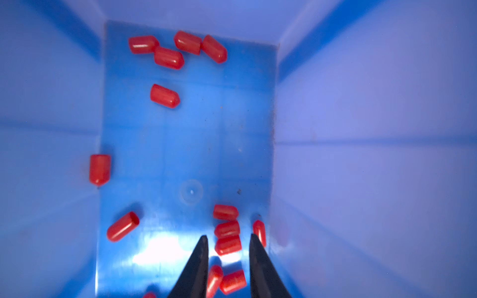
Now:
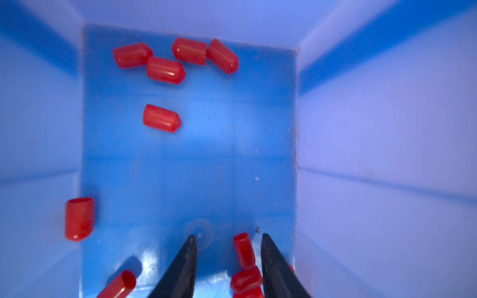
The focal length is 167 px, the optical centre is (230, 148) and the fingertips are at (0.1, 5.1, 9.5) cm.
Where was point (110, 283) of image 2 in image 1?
[120, 220]
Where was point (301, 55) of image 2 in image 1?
[280, 50]
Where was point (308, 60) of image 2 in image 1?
[284, 53]
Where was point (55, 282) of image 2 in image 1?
[81, 214]
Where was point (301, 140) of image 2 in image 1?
[278, 120]
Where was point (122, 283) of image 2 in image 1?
[130, 220]
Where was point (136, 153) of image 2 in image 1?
[144, 123]
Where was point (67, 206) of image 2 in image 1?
[91, 158]
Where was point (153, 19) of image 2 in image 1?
[159, 17]
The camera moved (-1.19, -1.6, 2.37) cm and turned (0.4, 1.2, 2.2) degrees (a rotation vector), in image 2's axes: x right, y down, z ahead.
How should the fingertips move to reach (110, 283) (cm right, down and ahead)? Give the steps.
In image 1: (120, 220)
Lens distortion: small
Without the rotation = (120, 220) rotated by (-0.4, -1.2, -2.2) degrees = (117, 227)
Shift in y = 227 - 283 = -56 px
Pixels from centre = 227 - 148 = 79 px
Depth = (focal length * move down - pixels from centre * move ahead) / shift = (167 * (-1.6) - 79 * 2.37) / (-56) = (-267.2 - 187.23) / (-56) = -454.43 / (-56) = 8.1 cm
Right of the camera ≈ -5.9 cm
Down from the camera ≈ 6.1 cm
From the fingertips = (right, down, depth) - fingertips = (-5.9, 6.1, 8.1) - (0.1, 5.1, 9.5) = (-6.0, 1.0, -1.4) cm
Between the fingers? no
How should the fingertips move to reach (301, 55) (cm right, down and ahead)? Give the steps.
In image 1: (280, 50)
Lens distortion: small
Without the rotation = (280, 50) rotated by (-0.4, -1.2, -2.2) degrees = (272, 50)
Shift in x = 272 - 301 = -29 px
Pixels from centre = 272 - 230 = 42 px
Depth = (focal length * move right - pixels from centre * move ahead) / shift = (167 * (-1.19) - 42 * 2.37) / (-29) = (-198.73 - 99.54) / (-29) = -298.27 / (-29) = 10.3 cm
Right of the camera ≈ 4.4 cm
Down from the camera ≈ -5.3 cm
From the fingertips = (right, down, depth) - fingertips = (4.4, -5.3, 10.3) - (0.1, 5.1, 9.5) = (4.3, -10.4, 0.8) cm
Between the fingers? no
